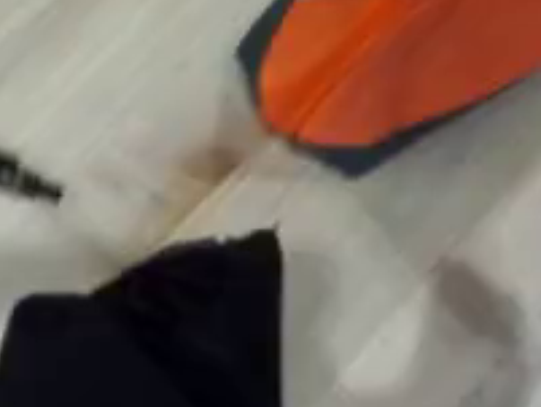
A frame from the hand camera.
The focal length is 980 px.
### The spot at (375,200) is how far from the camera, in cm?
41.9 cm

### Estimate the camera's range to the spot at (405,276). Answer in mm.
416 mm

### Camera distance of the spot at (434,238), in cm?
42.0 cm

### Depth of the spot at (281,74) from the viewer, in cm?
37.5 cm

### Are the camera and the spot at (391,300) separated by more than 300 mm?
yes

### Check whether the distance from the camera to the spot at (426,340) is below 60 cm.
yes

